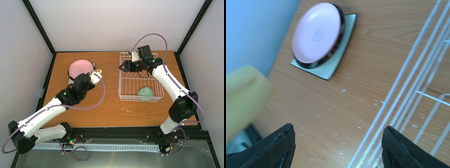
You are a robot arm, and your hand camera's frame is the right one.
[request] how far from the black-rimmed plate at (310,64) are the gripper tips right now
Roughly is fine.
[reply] Approx. 36 centimetres.
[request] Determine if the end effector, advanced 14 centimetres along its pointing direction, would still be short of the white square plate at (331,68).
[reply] Yes.
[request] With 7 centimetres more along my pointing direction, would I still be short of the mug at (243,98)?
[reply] Yes.
